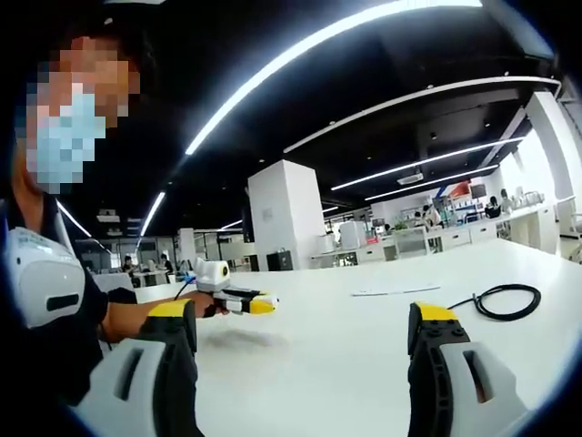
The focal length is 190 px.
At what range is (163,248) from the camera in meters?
5.410

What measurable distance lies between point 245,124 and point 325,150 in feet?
5.637

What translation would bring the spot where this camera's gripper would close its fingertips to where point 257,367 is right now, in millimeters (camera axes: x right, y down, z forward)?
(-83, 184, 124)

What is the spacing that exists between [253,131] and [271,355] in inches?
119.79

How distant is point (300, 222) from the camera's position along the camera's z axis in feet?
10.878

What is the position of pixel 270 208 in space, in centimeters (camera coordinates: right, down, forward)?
(-54.1, -27.3, 343.8)

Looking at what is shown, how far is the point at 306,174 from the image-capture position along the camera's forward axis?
12.401 feet

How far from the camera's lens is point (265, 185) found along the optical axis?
139.10 inches

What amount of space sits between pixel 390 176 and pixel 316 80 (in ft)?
12.032

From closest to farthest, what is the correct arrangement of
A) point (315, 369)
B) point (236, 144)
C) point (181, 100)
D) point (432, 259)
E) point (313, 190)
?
point (315, 369) < point (432, 259) < point (181, 100) < point (236, 144) < point (313, 190)

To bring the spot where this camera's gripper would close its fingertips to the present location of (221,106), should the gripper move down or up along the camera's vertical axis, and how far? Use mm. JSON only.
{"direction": "up", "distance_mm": 1363}

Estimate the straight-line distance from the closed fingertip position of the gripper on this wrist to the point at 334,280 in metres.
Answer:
0.794

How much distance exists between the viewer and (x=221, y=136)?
2.652 metres

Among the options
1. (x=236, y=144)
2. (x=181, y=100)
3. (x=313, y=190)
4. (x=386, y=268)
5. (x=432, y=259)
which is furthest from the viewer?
(x=313, y=190)

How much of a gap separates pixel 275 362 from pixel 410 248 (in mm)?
2240

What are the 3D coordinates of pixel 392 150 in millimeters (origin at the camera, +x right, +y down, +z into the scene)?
(2093, -1660, 3864)

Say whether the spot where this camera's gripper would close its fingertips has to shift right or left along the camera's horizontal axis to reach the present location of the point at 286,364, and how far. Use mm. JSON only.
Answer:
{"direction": "left", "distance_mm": 34}

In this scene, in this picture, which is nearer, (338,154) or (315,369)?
(315,369)

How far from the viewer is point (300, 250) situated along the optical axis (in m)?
3.160

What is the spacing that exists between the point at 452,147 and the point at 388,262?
4.923m

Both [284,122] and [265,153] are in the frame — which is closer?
[284,122]

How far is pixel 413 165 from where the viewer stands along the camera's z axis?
171.95 inches

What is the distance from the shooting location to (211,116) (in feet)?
6.156

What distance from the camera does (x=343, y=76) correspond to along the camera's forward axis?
74.56 inches

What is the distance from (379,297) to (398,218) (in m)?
5.071

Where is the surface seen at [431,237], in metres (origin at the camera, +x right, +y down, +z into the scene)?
(1.531, 0.162, 1.899)

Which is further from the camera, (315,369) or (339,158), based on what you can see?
(339,158)
